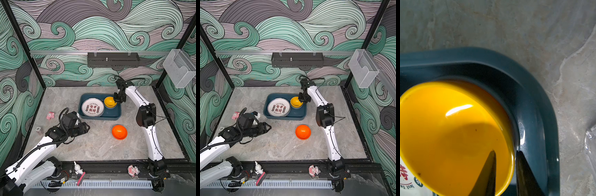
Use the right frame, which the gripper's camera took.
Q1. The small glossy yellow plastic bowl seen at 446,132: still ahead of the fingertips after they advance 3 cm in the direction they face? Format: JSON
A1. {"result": true}

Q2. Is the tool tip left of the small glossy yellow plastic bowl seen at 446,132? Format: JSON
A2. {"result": false}

